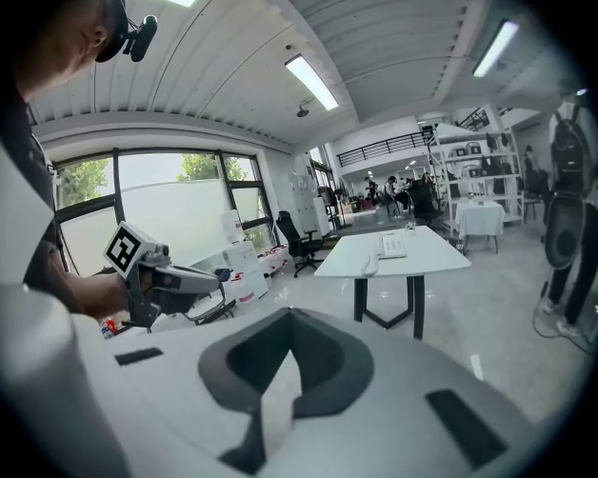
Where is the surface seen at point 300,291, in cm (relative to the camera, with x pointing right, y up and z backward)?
(2.2, -74.4, -195.5)

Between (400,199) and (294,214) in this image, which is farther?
(400,199)

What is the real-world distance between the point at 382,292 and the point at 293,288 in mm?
1217

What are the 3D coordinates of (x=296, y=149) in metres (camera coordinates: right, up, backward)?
(-0.052, 2.504, -3.683)

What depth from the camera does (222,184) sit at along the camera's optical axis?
2336mm

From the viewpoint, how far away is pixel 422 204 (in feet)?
8.13

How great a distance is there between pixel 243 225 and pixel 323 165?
3977mm

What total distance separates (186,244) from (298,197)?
2231 millimetres

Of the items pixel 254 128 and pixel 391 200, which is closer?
pixel 254 128

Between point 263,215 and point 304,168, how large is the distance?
7.273ft

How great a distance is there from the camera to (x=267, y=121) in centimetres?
226.1

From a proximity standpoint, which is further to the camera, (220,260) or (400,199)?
(400,199)

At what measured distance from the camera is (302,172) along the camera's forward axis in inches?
162.07

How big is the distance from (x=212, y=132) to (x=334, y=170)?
448.9 centimetres

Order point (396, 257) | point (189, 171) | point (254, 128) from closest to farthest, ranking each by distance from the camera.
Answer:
point (396, 257) < point (189, 171) < point (254, 128)

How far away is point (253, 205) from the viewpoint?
3.00 meters

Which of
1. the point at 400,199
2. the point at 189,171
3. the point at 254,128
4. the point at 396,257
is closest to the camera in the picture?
the point at 396,257

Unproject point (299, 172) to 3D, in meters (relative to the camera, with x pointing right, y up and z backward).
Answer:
(0.022, 1.940, -4.009)

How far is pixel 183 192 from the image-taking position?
5.865 ft

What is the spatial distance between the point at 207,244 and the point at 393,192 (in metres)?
5.10

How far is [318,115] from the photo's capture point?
243.7 cm

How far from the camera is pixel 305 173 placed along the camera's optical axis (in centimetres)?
425.1

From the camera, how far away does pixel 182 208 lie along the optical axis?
1.78m
